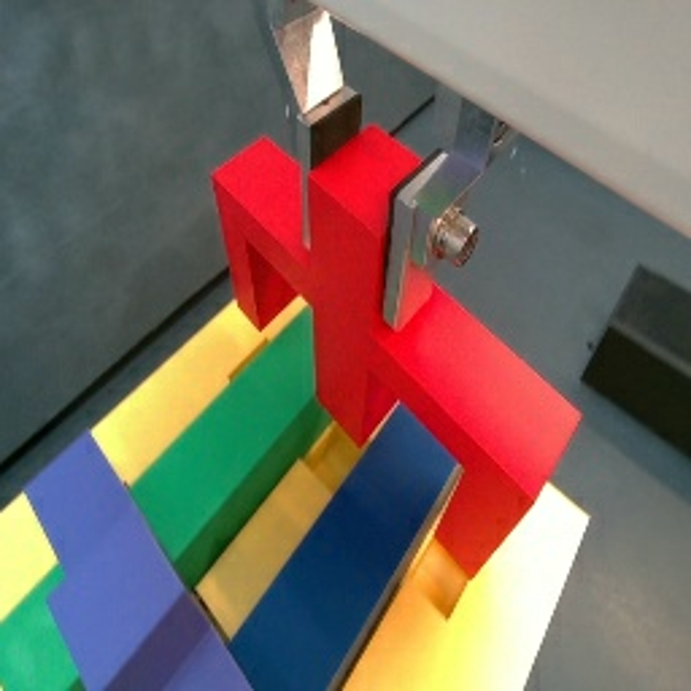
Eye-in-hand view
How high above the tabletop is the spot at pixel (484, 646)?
5.3 centimetres.

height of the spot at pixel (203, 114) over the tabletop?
8.0 centimetres.

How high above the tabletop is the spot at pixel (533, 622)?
5.3 centimetres.

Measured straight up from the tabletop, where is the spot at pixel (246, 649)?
8.1 centimetres.

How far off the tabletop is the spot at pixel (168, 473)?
8.1 centimetres.

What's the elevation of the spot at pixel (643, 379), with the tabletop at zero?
2.9 centimetres.

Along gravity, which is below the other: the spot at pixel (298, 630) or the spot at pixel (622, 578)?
The spot at pixel (622, 578).

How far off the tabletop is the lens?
26.0 centimetres.

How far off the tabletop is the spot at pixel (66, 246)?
6.3 centimetres.

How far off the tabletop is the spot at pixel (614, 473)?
0.0 centimetres.

